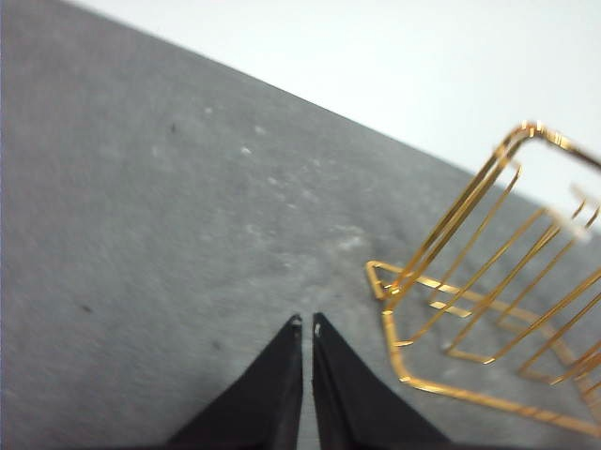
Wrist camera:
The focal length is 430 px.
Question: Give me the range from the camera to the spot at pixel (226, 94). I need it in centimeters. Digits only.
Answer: 58.6

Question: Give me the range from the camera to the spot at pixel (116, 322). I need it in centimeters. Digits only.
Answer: 24.2

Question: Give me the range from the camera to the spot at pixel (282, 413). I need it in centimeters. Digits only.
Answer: 8.3

